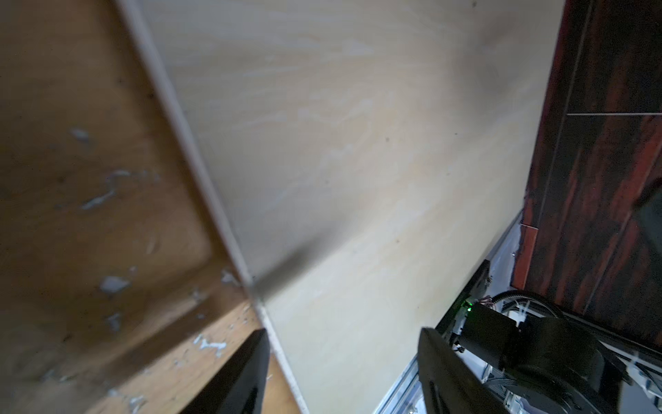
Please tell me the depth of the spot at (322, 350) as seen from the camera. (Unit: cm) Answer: The camera is 14.8cm from the spot at (322, 350).
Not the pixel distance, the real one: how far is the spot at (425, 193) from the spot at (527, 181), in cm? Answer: Approximately 40.9cm.
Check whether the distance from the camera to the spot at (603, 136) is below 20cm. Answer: no
